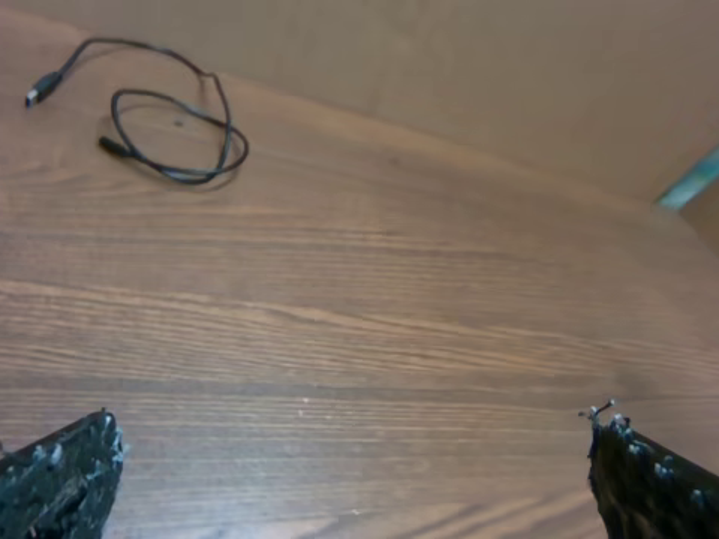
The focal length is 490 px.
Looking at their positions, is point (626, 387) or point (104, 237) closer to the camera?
point (104, 237)

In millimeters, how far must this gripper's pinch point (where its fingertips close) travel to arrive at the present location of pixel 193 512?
220

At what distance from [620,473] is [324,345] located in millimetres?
312

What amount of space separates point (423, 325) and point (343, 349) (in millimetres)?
93

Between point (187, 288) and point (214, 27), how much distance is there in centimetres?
37.5

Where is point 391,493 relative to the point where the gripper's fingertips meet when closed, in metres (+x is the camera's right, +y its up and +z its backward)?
(0.022, -0.116, -0.230)

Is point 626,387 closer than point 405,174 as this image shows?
Yes

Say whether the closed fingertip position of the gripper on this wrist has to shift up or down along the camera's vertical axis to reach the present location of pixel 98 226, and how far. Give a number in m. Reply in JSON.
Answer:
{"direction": "up", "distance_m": 0.067}

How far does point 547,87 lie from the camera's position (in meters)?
0.738

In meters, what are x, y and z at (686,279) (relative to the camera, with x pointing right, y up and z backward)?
(0.543, -0.016, -0.796)

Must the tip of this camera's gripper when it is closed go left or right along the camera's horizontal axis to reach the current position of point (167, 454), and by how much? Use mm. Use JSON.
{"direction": "left", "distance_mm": 112}

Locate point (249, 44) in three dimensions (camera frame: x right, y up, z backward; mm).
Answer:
(-137, 280, -604)

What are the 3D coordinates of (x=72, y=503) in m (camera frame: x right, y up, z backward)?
(-0.048, -0.039, -0.081)

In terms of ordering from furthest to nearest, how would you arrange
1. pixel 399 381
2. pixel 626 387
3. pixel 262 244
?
pixel 626 387 > pixel 262 244 > pixel 399 381

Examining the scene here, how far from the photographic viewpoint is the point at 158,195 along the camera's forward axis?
42.2 cm

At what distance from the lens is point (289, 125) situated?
59.4cm

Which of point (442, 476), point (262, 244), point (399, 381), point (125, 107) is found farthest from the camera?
point (125, 107)

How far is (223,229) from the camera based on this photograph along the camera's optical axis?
0.426m

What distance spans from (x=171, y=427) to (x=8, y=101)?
1.101 feet

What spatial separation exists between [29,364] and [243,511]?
15.2cm

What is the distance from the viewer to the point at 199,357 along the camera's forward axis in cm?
33.4

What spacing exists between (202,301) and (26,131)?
22.0cm

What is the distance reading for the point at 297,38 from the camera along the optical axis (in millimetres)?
611

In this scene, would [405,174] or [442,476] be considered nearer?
[442,476]

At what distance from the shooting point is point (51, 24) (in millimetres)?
531

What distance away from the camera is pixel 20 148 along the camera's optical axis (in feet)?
1.288

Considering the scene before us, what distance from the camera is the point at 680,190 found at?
1.000 m
